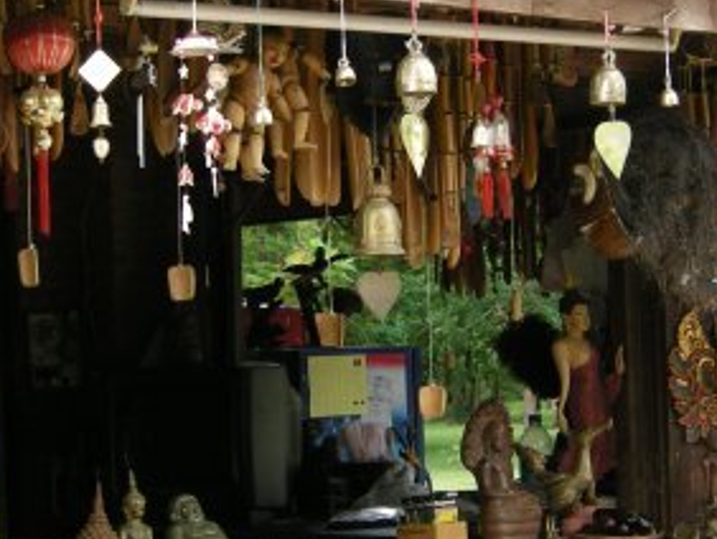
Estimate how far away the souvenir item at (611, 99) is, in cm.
385.0
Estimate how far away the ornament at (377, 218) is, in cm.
405.0
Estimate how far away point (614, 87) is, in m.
3.82
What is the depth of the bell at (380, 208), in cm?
405.0
